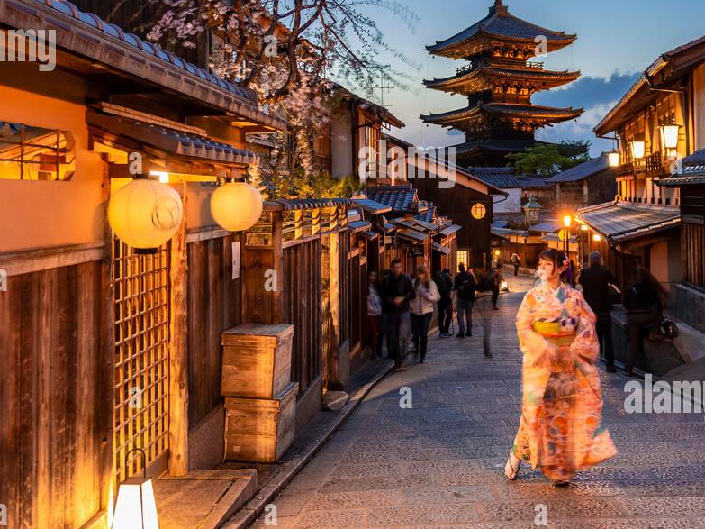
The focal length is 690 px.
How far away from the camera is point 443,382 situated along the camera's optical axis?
12.1 m

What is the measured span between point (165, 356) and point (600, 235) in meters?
20.7

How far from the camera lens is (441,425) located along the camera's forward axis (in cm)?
881

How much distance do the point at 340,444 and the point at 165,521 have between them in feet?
10.9

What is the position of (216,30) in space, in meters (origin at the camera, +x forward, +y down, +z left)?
(12.39, -4.25, 2.45)

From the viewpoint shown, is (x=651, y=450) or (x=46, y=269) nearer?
(x=46, y=269)

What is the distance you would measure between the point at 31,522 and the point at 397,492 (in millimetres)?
3017

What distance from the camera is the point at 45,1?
3.87 meters

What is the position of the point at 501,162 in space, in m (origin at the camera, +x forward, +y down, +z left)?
(52.59, -7.96, -11.71)

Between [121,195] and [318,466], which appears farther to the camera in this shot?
[318,466]

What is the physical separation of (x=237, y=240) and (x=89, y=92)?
3.13m

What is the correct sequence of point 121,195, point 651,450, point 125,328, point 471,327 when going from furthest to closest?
1. point 471,327
2. point 651,450
3. point 125,328
4. point 121,195

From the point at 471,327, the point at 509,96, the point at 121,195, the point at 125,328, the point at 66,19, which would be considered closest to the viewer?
the point at 66,19

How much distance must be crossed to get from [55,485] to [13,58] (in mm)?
2593

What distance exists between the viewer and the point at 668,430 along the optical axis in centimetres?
813

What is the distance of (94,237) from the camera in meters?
5.03

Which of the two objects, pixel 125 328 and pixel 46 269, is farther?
pixel 125 328

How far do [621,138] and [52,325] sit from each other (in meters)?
27.1

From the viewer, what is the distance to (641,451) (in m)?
7.16

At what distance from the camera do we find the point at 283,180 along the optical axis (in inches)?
485

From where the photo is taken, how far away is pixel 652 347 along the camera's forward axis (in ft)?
44.0

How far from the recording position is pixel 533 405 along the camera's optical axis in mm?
6176

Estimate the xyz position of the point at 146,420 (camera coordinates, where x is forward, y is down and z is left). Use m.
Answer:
(6.14, 1.31, 1.73)
